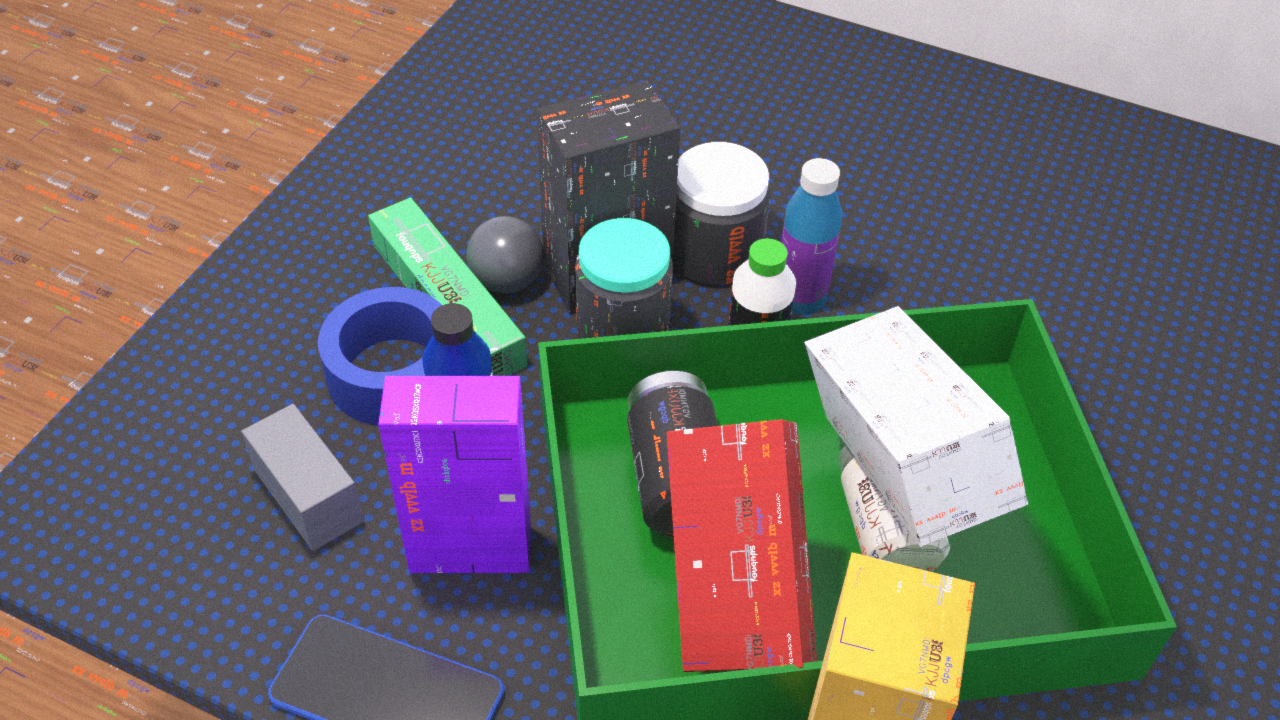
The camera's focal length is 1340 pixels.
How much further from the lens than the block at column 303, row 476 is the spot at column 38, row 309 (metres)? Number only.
1.073

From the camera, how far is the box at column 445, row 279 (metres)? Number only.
1.136

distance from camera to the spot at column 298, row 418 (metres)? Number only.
1.020

